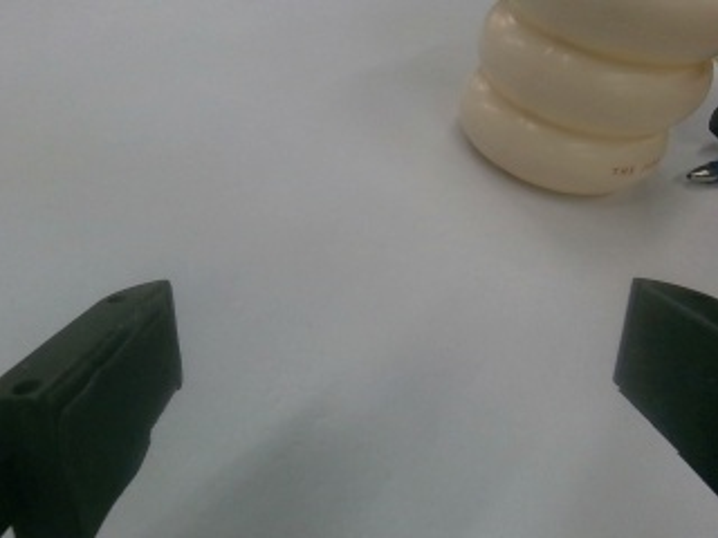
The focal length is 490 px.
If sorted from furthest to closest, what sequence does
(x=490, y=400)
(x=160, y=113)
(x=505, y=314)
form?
(x=160, y=113) → (x=505, y=314) → (x=490, y=400)

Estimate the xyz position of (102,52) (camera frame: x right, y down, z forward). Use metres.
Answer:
(-0.143, -0.121, 0.268)

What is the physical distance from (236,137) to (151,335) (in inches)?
6.72

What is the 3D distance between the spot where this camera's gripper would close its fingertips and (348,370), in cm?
5.1

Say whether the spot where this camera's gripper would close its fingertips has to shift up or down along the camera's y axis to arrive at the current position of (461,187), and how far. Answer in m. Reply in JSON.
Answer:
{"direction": "up", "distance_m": 0.046}

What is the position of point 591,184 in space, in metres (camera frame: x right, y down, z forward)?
(0.105, -0.038, 0.221)

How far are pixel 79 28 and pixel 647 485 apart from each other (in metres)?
0.352

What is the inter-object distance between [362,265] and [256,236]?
43 mm

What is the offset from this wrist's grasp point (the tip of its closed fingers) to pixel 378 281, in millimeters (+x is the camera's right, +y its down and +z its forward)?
(0, -3, 70)

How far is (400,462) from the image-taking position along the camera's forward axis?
13.9 centimetres

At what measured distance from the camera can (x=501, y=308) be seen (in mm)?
183

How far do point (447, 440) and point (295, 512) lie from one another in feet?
0.159

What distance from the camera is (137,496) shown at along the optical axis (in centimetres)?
12.3

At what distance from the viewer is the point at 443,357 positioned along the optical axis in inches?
6.48

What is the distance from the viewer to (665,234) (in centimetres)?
22.6

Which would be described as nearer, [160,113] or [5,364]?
[5,364]

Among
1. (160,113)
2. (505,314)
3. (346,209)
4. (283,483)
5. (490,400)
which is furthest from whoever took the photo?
(160,113)

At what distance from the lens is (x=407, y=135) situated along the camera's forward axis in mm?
253

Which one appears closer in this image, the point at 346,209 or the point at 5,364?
the point at 5,364

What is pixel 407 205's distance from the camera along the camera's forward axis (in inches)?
8.47

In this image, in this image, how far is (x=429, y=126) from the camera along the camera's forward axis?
262 mm

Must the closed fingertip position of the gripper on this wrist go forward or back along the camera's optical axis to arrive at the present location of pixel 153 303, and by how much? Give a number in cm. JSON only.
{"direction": "back", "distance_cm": 3.3}

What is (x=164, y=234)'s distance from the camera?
184 millimetres

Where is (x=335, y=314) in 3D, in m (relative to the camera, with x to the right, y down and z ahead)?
(-0.008, 0.016, 0.170)

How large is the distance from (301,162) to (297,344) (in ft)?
0.324

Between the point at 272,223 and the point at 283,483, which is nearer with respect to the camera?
the point at 283,483

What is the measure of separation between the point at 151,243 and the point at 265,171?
0.203 ft
